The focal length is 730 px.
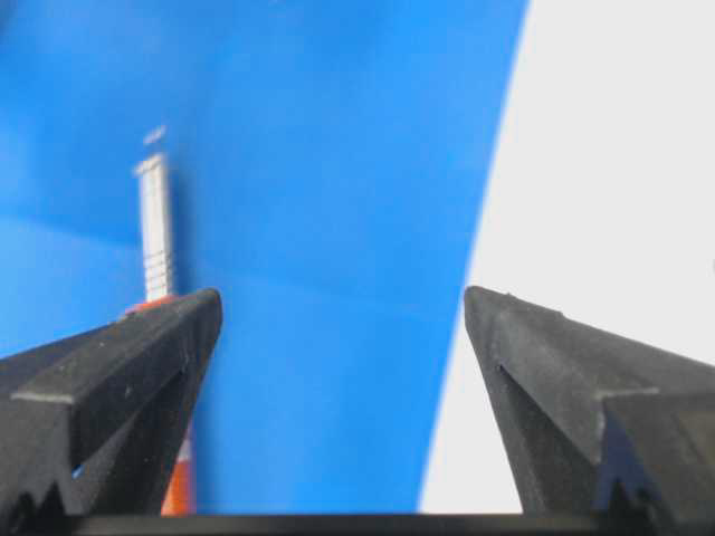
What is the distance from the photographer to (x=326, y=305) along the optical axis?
347 millimetres

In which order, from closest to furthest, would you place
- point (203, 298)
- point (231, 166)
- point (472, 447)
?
point (203, 298) → point (472, 447) → point (231, 166)

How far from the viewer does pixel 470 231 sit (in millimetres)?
359

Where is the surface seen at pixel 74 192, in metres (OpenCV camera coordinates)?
(-0.135, -0.042, 0.352)

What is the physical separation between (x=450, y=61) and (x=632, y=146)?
10.4 centimetres

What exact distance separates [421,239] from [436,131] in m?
0.060

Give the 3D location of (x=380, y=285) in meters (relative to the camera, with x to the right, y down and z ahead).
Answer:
(0.013, 0.003, 0.351)

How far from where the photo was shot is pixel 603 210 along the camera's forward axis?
0.350 metres

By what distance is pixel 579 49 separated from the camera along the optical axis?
376mm

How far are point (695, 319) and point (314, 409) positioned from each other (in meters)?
0.180

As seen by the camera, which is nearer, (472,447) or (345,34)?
(472,447)

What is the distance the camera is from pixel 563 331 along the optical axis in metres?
0.110

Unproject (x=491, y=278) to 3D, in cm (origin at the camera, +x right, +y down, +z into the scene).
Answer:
(6.5, 0.0, 34.2)

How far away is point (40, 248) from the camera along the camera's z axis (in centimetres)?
34.4

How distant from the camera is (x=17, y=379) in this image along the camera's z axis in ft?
0.291

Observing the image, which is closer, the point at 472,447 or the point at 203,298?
the point at 203,298

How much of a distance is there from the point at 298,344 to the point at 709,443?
27.4 centimetres

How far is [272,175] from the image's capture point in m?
0.364

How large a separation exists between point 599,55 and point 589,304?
0.133 m

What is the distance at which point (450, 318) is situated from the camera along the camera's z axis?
13.63 inches

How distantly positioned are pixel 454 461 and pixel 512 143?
159 mm

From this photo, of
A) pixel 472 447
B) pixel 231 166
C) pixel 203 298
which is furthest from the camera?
pixel 231 166
